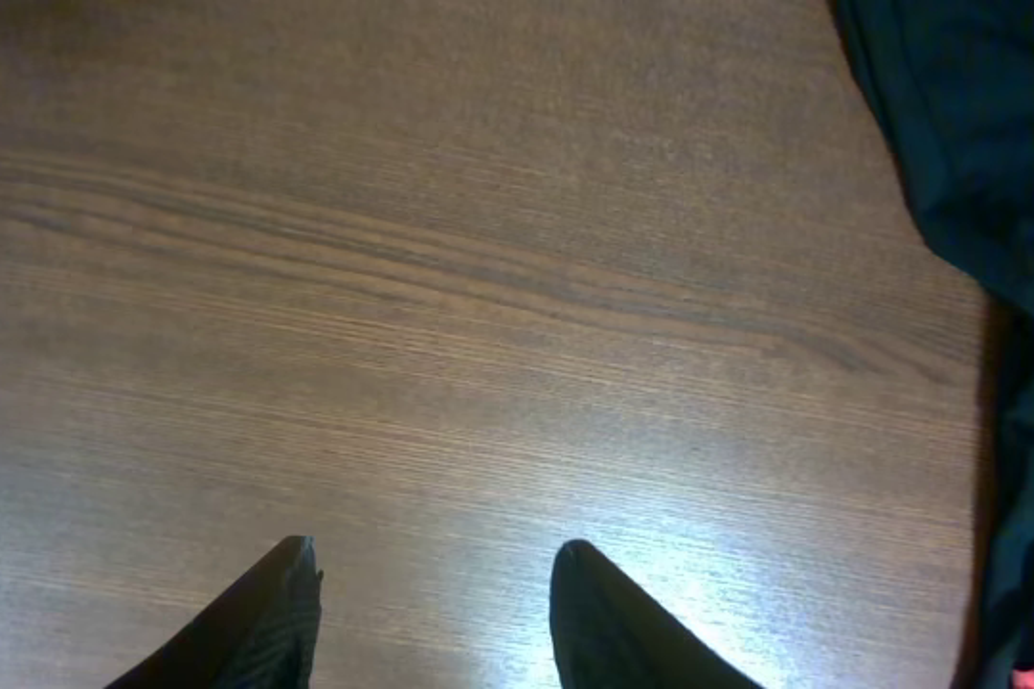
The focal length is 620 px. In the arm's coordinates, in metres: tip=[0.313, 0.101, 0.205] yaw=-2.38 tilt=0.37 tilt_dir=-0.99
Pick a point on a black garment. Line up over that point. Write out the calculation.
Black garment: at (956, 133)
Going straight down, the gripper lands at: (404, 387)
Offset right in the image ≈ 0.274 m
Offset up in the image ≈ 0.126 m
Image right, in the arm's axes = (cos(yaw), sin(yaw)) = (cos(-2.38), sin(-2.38)) = (-0.724, -0.690)
Image up, in the arm's axes = (-sin(yaw), cos(yaw)) = (0.690, -0.724)
Move = offset right × image right + offset up × image up = 0.274 × (-0.724, -0.690) + 0.126 × (0.690, -0.724) = (-0.111, -0.280) m
Goal = tip + move = (0.313, 0.101) + (-0.111, -0.280) = (0.202, -0.179) m
Distance to move = √((-0.111)² + (-0.280)²) = 0.301 m
Already lined up (within 0.02 m)? 0.301 ≥ 0.02, so no
